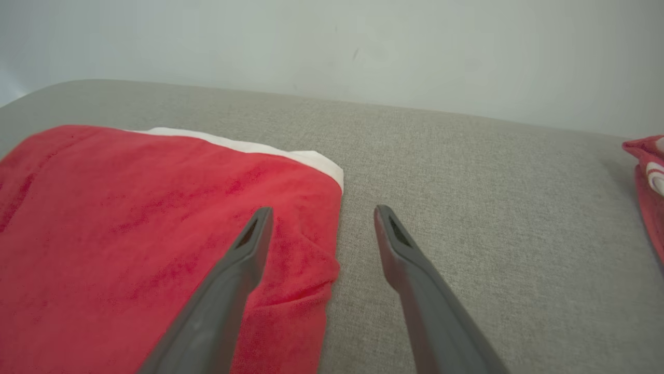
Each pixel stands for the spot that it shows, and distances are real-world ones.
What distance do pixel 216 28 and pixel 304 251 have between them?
52.0cm

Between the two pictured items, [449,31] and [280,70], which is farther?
[280,70]

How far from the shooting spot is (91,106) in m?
0.343

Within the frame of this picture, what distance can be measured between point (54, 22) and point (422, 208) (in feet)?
2.954

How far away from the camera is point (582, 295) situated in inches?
5.31

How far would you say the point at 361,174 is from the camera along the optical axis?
0.680 ft

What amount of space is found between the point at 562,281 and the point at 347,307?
124 mm

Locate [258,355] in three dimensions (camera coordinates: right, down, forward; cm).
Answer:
(-3.0, 6.1, 10.3)

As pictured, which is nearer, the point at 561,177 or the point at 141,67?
the point at 561,177

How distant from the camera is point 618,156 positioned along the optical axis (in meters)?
0.213

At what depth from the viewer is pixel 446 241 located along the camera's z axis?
0.162m

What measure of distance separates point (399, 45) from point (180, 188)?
1.320 ft

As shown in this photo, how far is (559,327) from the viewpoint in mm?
126

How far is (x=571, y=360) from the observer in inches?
4.58

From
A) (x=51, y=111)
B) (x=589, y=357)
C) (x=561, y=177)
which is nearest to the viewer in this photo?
(x=589, y=357)

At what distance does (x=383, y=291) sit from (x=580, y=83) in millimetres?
461

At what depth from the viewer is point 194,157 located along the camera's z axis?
152 mm

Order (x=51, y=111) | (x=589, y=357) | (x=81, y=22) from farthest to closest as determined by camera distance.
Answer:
(x=81, y=22) → (x=51, y=111) → (x=589, y=357)

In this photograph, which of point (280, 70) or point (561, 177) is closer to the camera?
point (561, 177)

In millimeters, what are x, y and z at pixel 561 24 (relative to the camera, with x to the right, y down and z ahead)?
(306, -243, 321)

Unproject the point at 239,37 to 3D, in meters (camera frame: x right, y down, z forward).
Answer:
(-0.167, -0.308, 0.459)

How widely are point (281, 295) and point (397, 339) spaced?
64mm

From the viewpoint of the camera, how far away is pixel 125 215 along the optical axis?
12.4 cm
